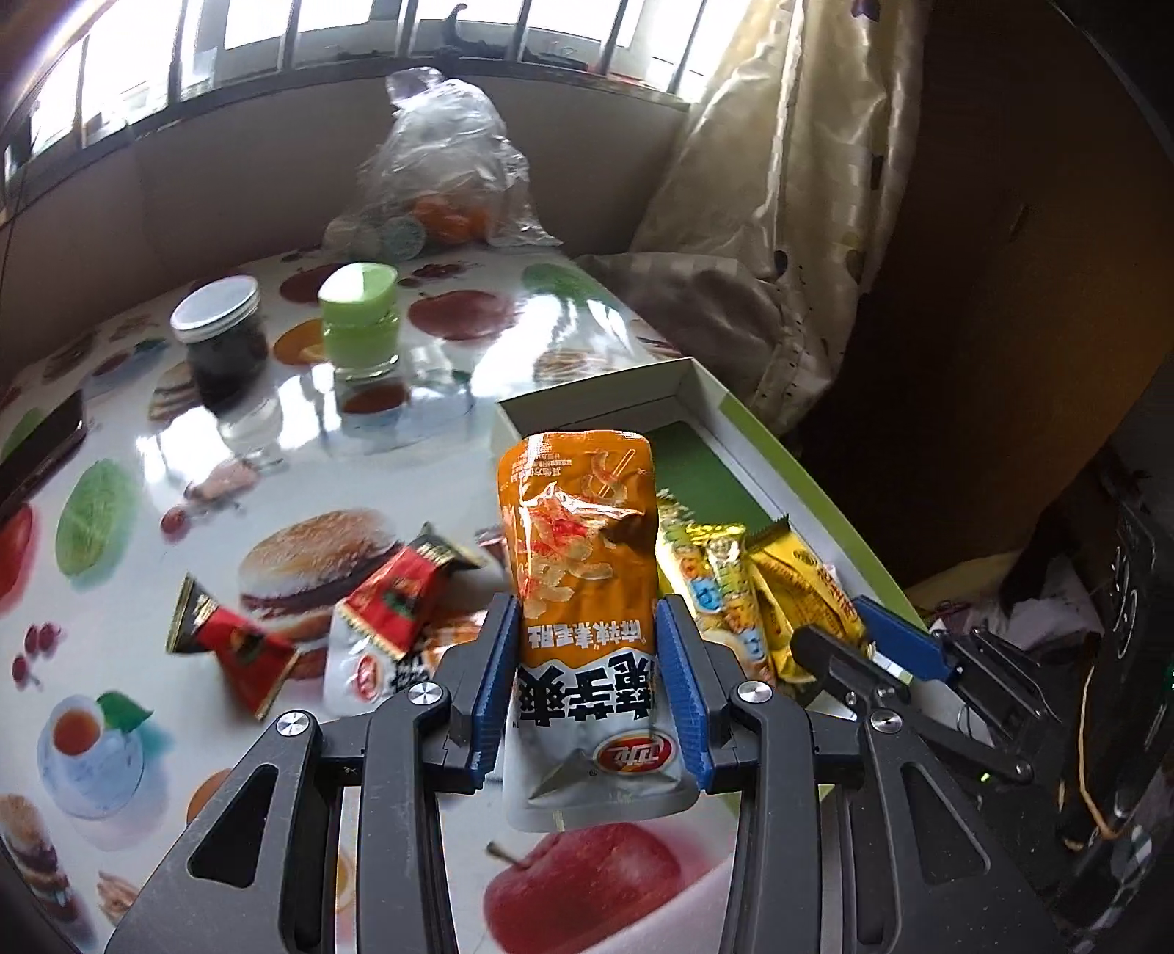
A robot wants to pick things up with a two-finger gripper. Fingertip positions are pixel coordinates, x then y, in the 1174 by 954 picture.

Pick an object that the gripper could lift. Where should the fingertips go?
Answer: [[308, 329], [413, 311]]

